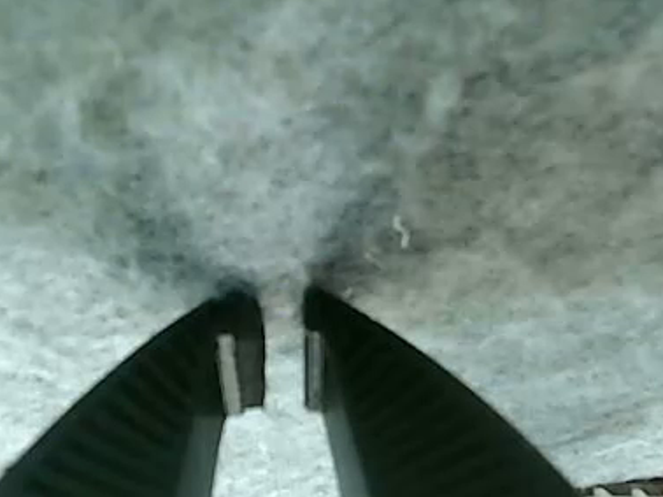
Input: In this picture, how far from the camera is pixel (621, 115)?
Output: 10.9 centimeters
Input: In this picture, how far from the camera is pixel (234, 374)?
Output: 12.6 centimeters
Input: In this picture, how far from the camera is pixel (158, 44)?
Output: 8.7 centimeters
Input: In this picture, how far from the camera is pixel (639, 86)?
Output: 10.4 centimeters
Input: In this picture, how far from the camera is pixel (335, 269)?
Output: 13.6 centimeters
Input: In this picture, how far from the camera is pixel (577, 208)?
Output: 12.9 centimeters
